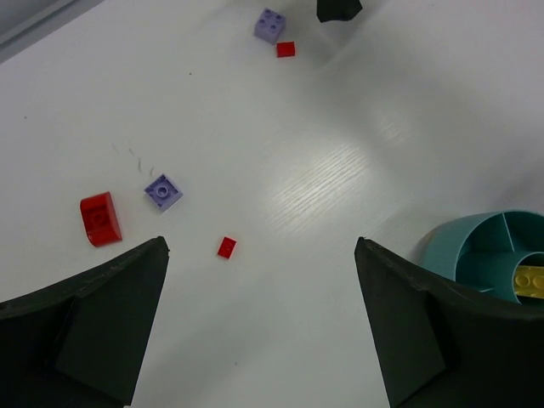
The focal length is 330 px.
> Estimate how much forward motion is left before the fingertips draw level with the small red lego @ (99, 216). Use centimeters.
16.3 cm
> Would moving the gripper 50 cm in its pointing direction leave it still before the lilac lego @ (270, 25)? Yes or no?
no
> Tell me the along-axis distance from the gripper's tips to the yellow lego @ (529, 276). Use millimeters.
77 mm
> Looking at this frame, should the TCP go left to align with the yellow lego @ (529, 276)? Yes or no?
no
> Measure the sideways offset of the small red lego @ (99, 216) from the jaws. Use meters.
left 0.202 m
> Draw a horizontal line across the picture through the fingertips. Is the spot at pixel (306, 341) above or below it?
below
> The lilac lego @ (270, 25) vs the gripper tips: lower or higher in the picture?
higher
